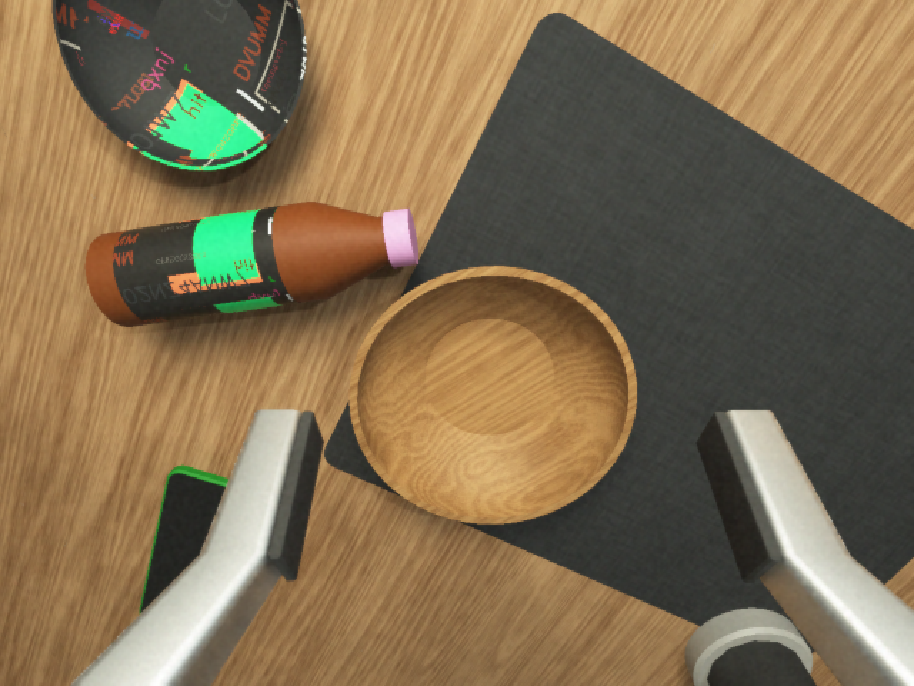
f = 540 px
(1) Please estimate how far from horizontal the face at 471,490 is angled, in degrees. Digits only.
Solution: 51
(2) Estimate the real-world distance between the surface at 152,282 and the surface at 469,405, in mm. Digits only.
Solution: 192
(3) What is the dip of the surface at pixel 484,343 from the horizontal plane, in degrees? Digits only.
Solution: 0
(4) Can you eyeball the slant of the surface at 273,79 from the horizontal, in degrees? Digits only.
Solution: 33
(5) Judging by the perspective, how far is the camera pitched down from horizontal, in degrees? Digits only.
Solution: 69
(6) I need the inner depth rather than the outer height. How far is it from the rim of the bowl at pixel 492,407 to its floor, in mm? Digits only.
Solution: 38
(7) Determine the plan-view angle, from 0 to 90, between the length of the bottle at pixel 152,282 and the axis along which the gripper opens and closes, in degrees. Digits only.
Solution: 8
